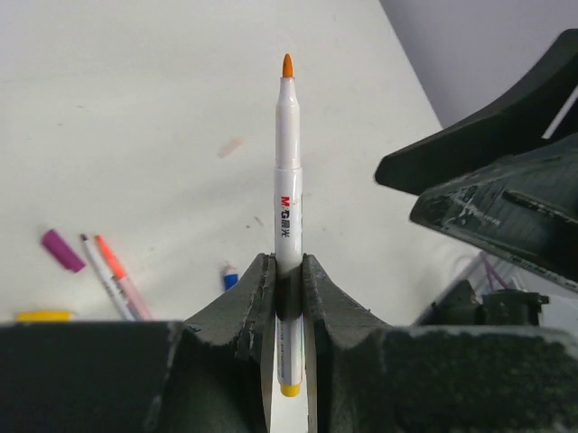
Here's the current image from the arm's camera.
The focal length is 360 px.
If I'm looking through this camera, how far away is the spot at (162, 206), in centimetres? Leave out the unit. 36.3
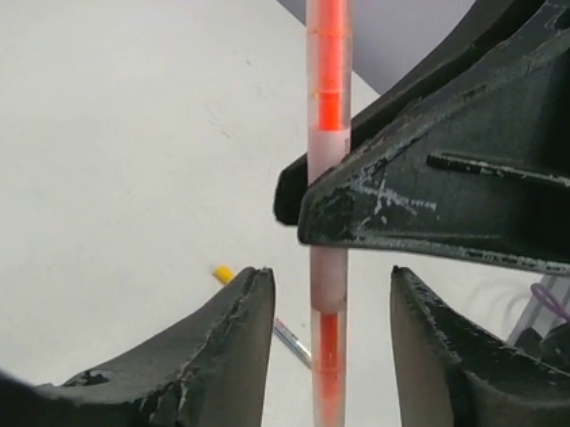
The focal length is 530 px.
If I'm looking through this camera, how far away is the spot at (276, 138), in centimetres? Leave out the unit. 67.5
